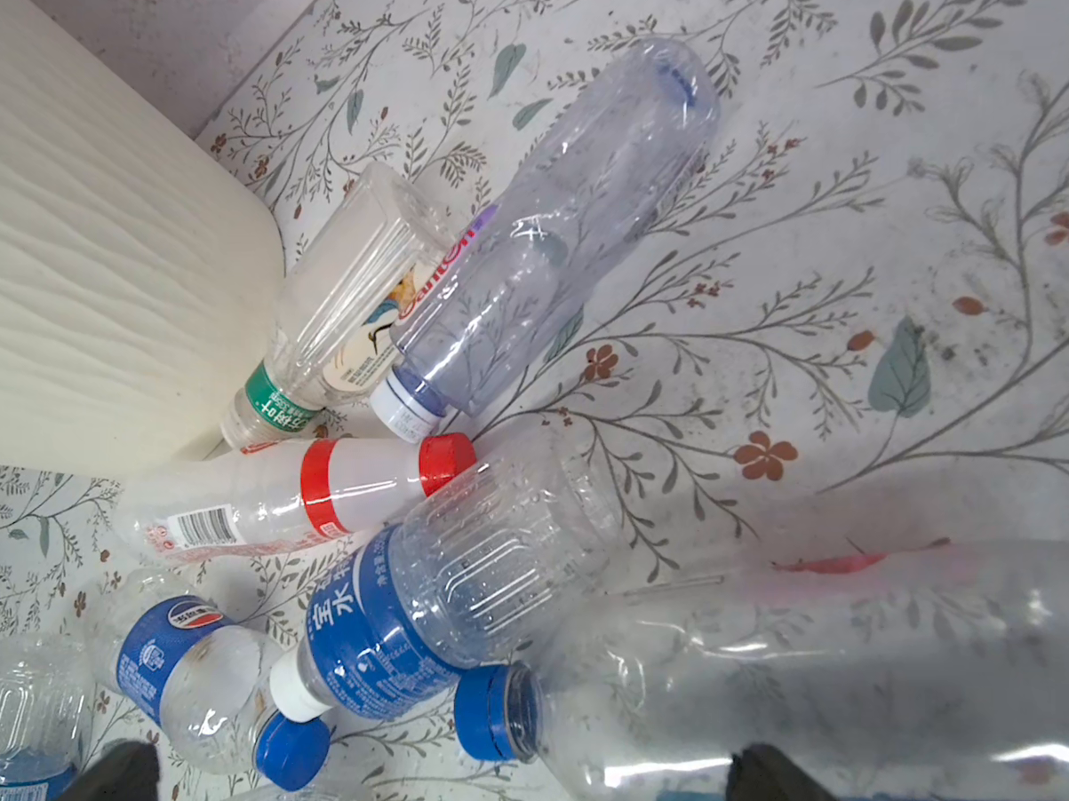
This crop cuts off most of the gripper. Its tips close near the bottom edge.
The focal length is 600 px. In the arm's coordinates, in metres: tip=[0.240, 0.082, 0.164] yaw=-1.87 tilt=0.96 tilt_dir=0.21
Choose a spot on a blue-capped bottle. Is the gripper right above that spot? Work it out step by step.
Blue-capped bottle: pixel (184, 662)
Going straight down, the gripper lands at: (688, 709)
Error right in the picture ~ -0.213 m
Error up in the picture ~ 0.017 m
Picture right, in the arm's axes = (cos(yaw), sin(yaw)) = (cos(-1.87), sin(-1.87)) = (-0.295, -0.956)
Picture up, in the arm's axes = (-sin(yaw), cos(yaw)) = (0.956, -0.295)
Move = error right * picture right + error up * picture up = -0.213 * (-0.295, -0.956) + 0.017 * (0.956, -0.295) = (0.079, 0.199) m
Target = tip + move = (0.240, 0.082) + (0.079, 0.199) = (0.319, 0.281) m
Length of the move = sqrt(0.079**2 + 0.199**2) = 0.214 m
Lined up (within 0.02 m)? 0.214 >= 0.02, so no
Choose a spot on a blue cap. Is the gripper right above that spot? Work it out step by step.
Blue cap: pixel (291, 751)
Going straight down, the gripper lands at: (688, 709)
Error right in the picture ~ -0.160 m
Error up in the picture ~ -0.018 m
Picture right, in the arm's axes = (cos(yaw), sin(yaw)) = (cos(-1.87), sin(-1.87)) = (-0.295, -0.956)
Picture up, in the arm's axes = (-sin(yaw), cos(yaw)) = (0.956, -0.295)
Move = error right * picture right + error up * picture up = -0.160 * (-0.295, -0.956) + (-0.018) * (0.956, -0.295) = (0.030, 0.158) m
Target = tip + move = (0.240, 0.082) + (0.030, 0.158) = (0.270, 0.240) m
Length of the move = sqrt(0.030**2 + 0.158**2) = 0.161 m
Lined up (within 0.02 m)? 0.161 >= 0.02, so no
